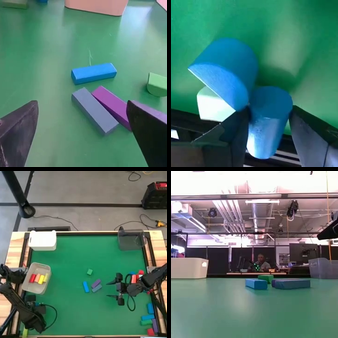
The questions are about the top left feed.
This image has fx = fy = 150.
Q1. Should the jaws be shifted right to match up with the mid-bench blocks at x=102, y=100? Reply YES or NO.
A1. YES

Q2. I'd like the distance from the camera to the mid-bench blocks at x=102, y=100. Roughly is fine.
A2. around 22 cm

